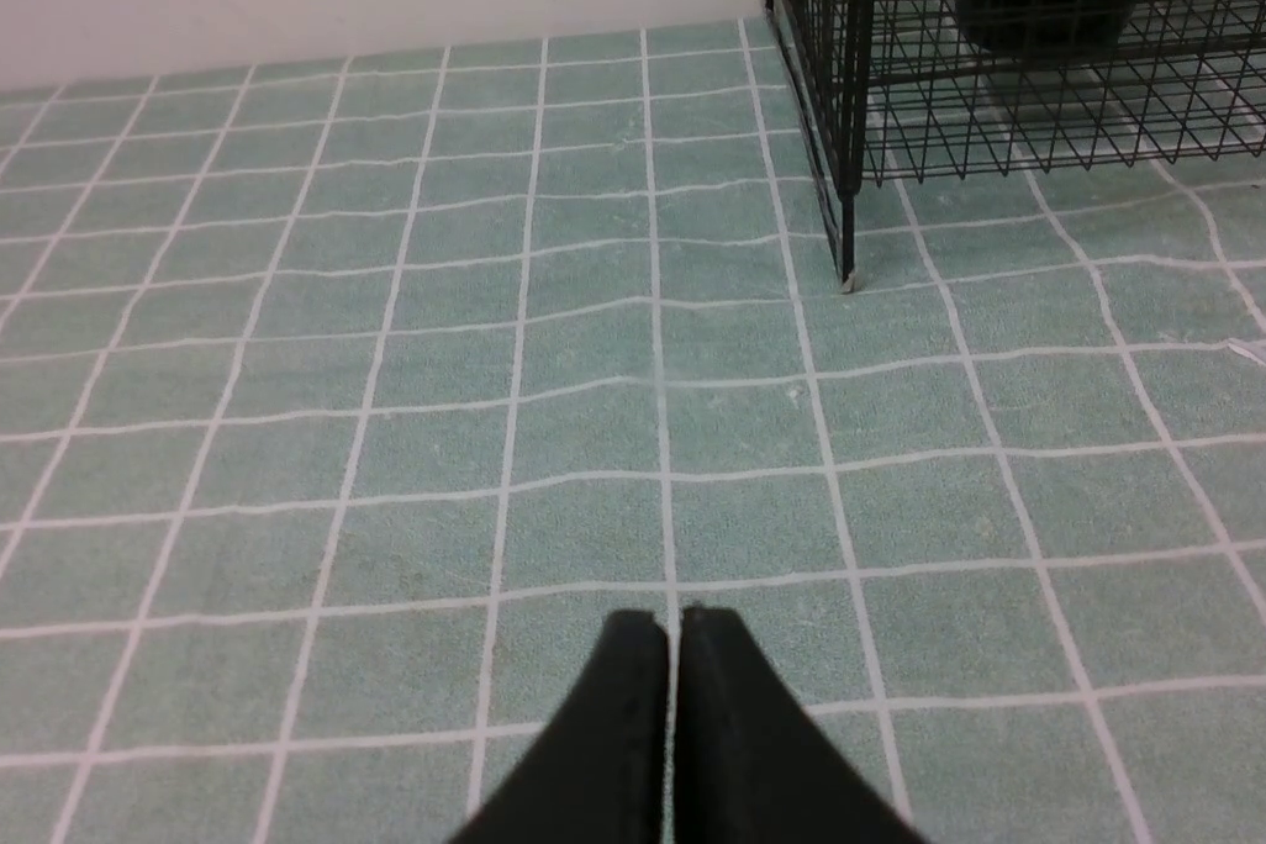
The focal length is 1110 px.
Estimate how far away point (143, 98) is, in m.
0.547
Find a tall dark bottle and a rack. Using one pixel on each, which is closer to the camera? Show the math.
Tall dark bottle: pixel (1040, 3), depth ≈ 40.5 cm
Rack: pixel (1249, 95), depth ≈ 47.6 cm
Compare the depths: 40.5 < 47.6
Answer: tall dark bottle
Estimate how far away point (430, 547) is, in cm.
31.5
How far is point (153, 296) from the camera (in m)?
0.418
